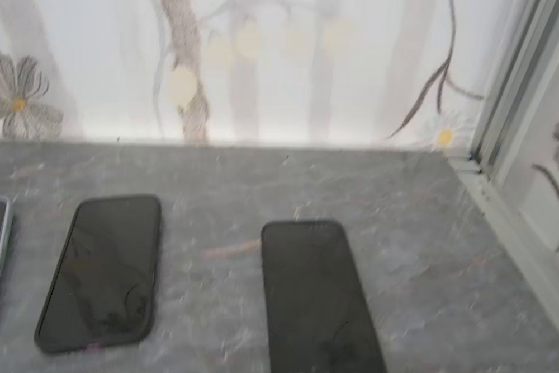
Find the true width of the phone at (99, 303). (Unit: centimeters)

about 7.8 centimeters

